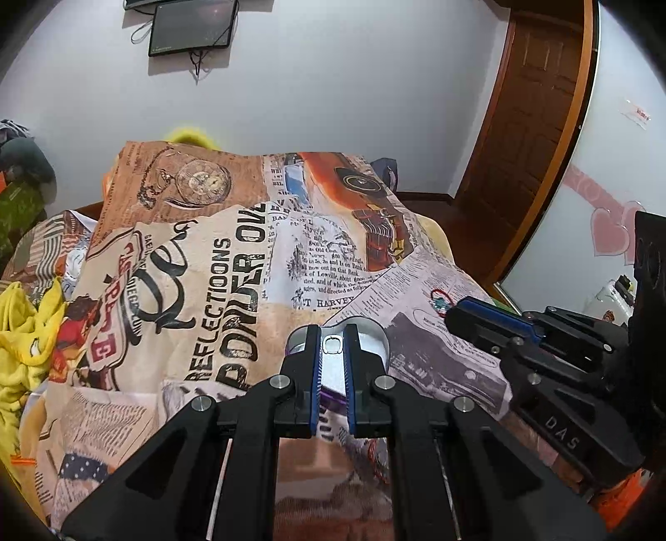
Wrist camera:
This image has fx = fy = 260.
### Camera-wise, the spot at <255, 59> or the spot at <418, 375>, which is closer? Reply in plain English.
The spot at <418, 375> sits closer.

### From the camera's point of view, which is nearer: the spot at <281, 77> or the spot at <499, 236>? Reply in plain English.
The spot at <281, 77>, it seems.

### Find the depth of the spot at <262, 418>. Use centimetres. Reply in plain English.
It's 6.2 cm away.

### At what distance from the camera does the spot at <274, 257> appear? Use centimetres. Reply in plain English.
The camera is 31.7 cm from the spot at <274, 257>.

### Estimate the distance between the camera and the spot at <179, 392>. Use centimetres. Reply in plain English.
Depth: 15.2 cm.

